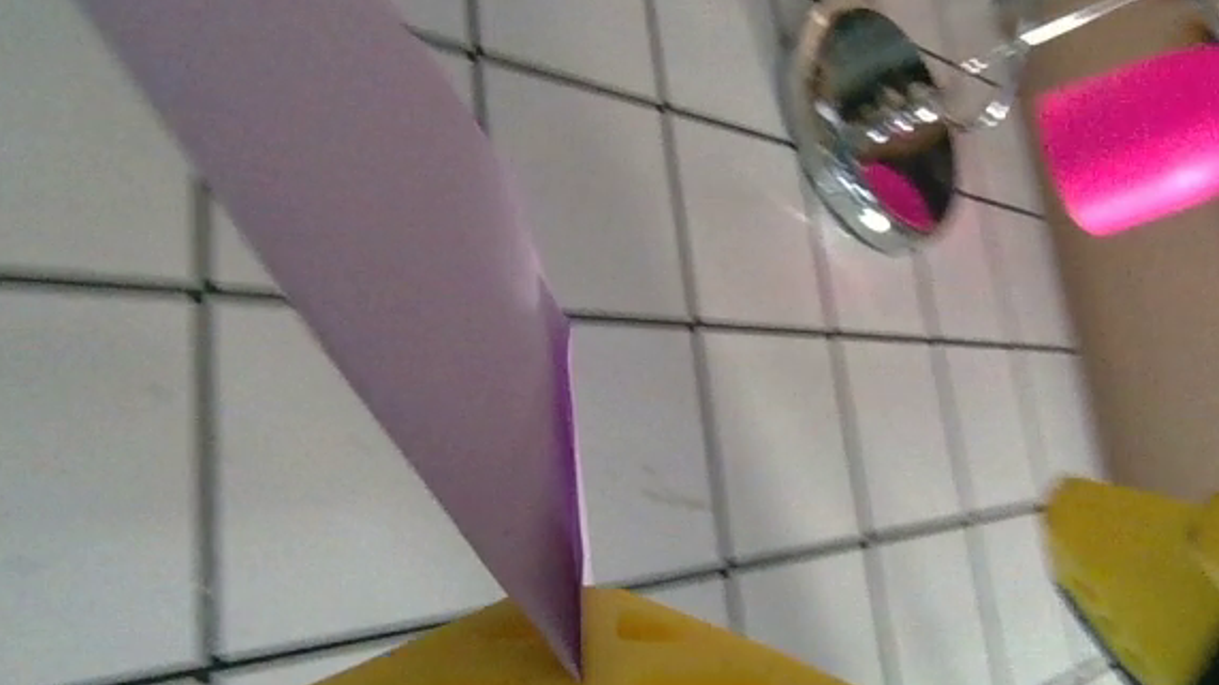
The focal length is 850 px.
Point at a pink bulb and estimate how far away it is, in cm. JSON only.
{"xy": [1149, 135], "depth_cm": 41.4}
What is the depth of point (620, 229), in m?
0.34
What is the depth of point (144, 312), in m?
0.23
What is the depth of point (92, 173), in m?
0.23
